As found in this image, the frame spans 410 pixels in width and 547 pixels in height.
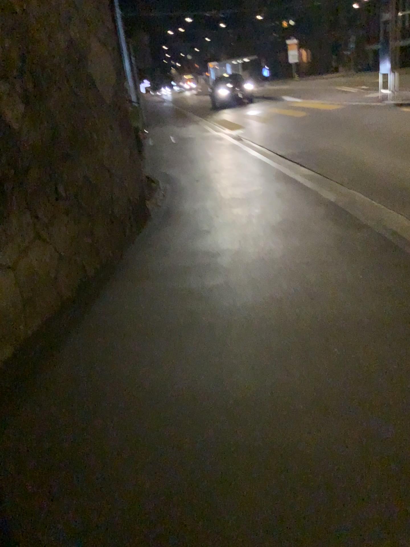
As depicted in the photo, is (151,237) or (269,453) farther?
(151,237)

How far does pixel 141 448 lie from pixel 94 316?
136 centimetres

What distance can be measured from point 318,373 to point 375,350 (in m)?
0.37

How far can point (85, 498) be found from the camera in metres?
1.71

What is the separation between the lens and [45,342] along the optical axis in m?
2.85

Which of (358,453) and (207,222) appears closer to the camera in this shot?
(358,453)

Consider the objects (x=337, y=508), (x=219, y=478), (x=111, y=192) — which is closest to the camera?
(x=337, y=508)

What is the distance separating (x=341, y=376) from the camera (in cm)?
222

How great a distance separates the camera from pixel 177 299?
3.20 metres

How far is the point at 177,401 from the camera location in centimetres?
217

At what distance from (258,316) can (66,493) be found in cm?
152

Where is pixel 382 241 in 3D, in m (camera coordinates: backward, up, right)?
(-3.84, 0.22, 1.50)

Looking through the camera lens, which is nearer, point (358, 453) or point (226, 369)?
point (358, 453)

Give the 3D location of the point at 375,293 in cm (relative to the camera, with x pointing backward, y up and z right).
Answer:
(-298, -17, 113)

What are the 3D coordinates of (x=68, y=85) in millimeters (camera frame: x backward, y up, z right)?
(-3557, 1424, -1062)

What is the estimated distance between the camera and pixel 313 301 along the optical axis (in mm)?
2961

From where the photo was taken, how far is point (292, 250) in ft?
12.6

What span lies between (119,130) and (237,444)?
356 centimetres

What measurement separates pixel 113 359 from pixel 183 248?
1.78 meters

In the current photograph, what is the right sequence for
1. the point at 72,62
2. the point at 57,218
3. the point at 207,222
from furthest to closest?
1. the point at 207,222
2. the point at 72,62
3. the point at 57,218

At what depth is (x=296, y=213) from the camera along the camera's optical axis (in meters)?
4.75

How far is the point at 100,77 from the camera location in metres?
4.16

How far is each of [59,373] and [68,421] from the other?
0.43 meters
